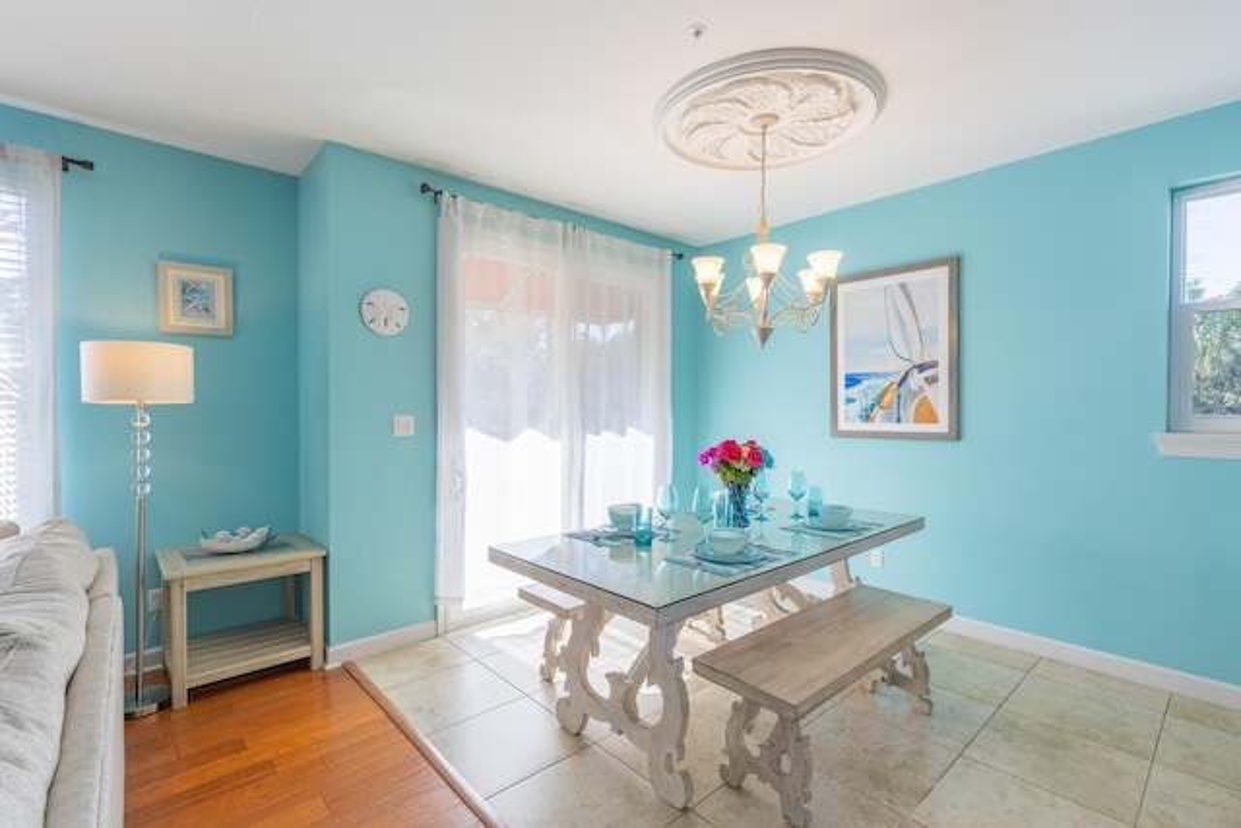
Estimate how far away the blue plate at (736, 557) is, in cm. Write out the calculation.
Endpoints: (694, 553), (766, 555)
True span ≈ 25.3 cm
Apparent span = sqrt((766 - 694)^2 + (555 - 553)^2) = 72 px
Focal length ≈ 560 px
Distance = focal length * true span / apparent span = 560 * 25.3 / 72 = 196.8 cm
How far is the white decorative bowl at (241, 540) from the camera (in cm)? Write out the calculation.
Endpoints: (199, 546), (274, 535)
True span ≈ 35.5 cm
Apparent span = sqrt((274 - 199)^2 + (546 - 535)^2) = 76 px
Distance = focal length * true span / apparent span = 560 * 35.5 / 76 = 261.6 cm
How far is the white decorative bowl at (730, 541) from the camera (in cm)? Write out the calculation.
Endpoints: (705, 539), (749, 539)
True span ≈ 14.9 cm
Apparent span = 749 - 705 = 44 px
Distance = focal length * true span / apparent span = 560 * 14.9 / 44 = 189.6 cm
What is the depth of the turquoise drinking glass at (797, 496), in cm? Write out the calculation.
Endpoints: (797, 470), (797, 517)
True span ≈ 22.1 cm
Apparent span = 517 - 470 = 47 px
Distance = focal length * true span / apparent span = 560 * 22.1 / 47 = 263.3 cm
